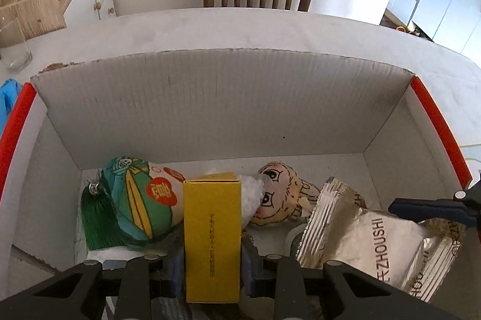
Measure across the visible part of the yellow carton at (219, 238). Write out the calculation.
Actual size ~ 2.7 cm
Opposite edges: (184, 238), (240, 238)
Size in the image = 240 - 184 = 56 px
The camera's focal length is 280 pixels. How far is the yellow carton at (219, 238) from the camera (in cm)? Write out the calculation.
Distance from the camera = focal length * actual size / size in the image = 280 * 2.7 / 56 = 13.5 cm
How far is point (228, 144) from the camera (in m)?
0.224
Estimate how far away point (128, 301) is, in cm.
7.1
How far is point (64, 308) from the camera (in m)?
0.061
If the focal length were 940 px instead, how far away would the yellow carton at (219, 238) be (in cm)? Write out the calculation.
Distance from the camera = focal length * actual size / size in the image = 940 * 2.7 / 56 = 45.3 cm
